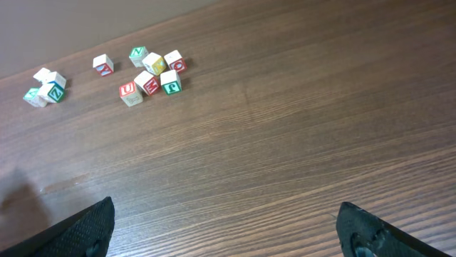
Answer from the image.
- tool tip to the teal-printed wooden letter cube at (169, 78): 37 cm.
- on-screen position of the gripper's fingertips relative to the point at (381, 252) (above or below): Above.
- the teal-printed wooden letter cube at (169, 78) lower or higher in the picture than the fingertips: Higher.
